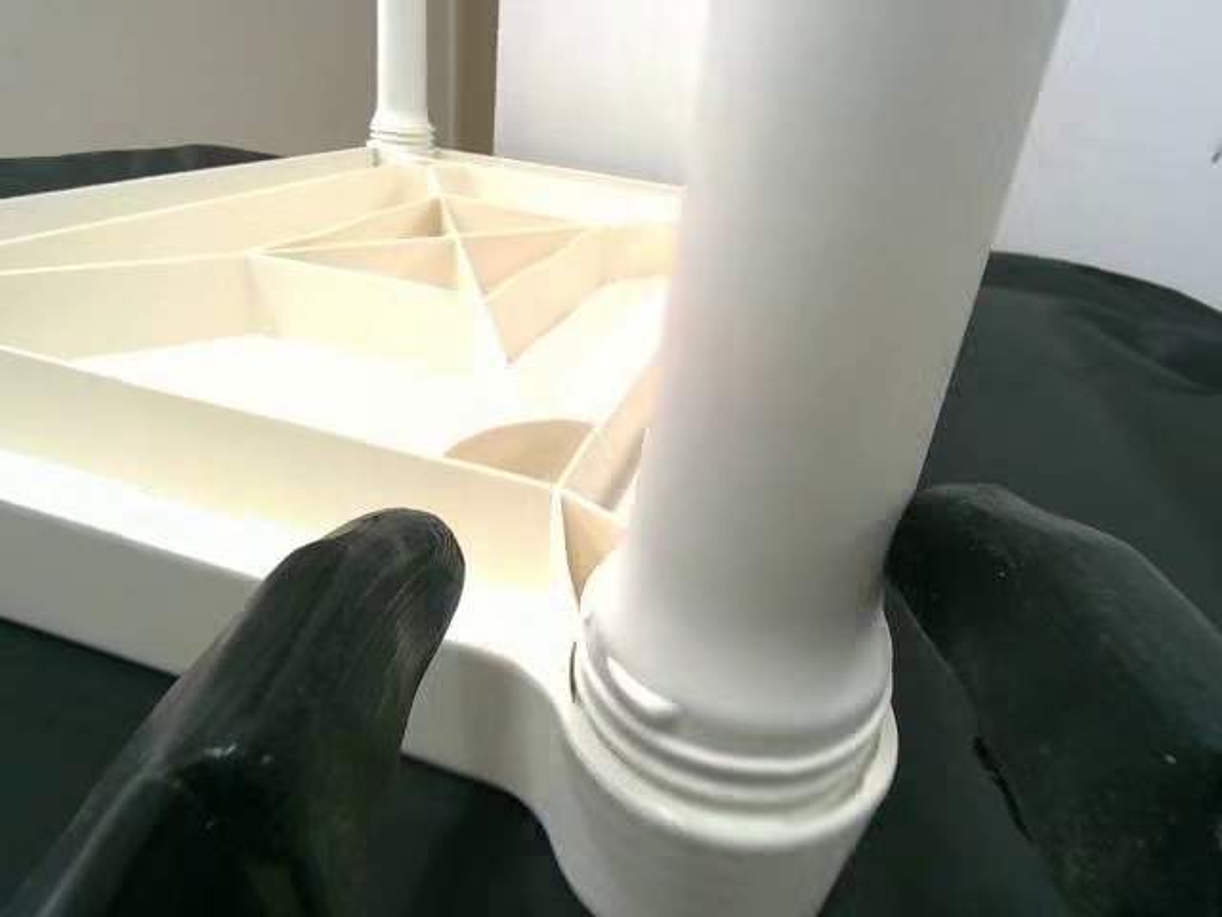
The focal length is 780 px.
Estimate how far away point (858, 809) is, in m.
0.093
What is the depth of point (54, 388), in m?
0.142
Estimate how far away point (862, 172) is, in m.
0.070
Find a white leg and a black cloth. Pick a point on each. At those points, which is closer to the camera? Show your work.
White leg: pixel (401, 125), depth ~ 51.0 cm
Black cloth: pixel (1083, 390), depth ~ 31.4 cm
Compare the depths: 31.4 < 51.0
Answer: black cloth
